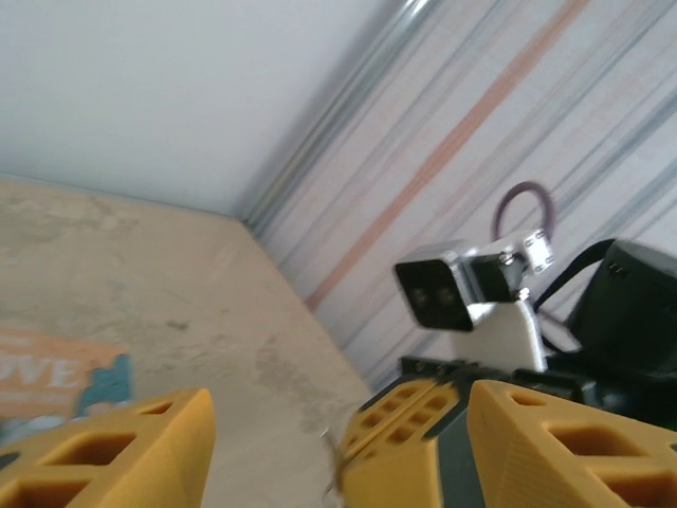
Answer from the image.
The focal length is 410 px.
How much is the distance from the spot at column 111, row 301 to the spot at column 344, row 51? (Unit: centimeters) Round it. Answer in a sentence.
As the crow flies, the spot at column 111, row 301 to the spot at column 344, row 51 is 68 cm.
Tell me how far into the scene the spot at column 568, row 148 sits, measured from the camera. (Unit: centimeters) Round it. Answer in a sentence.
The range from the camera to the spot at column 568, row 148 is 68 cm.
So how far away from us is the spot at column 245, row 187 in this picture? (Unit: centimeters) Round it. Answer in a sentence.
The camera sees the spot at column 245, row 187 at a depth of 100 cm.
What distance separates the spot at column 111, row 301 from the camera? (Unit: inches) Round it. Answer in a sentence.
Seen from the camera, the spot at column 111, row 301 lies at a depth of 20 in.
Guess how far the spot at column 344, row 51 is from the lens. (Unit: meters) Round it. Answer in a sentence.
From the viewpoint of this photo, the spot at column 344, row 51 is 0.87 m away.
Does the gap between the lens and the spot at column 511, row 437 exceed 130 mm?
no
